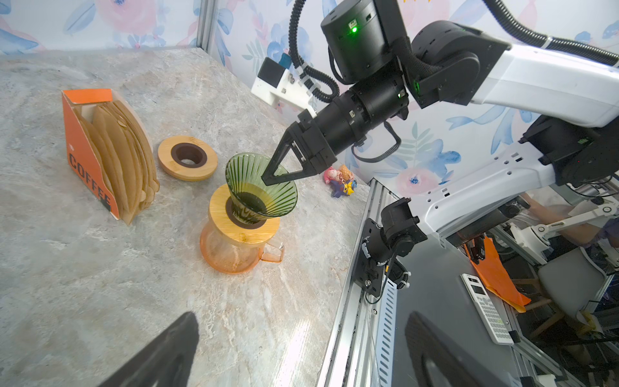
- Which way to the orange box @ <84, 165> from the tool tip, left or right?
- Left
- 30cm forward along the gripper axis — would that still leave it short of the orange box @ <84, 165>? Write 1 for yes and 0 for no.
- 0
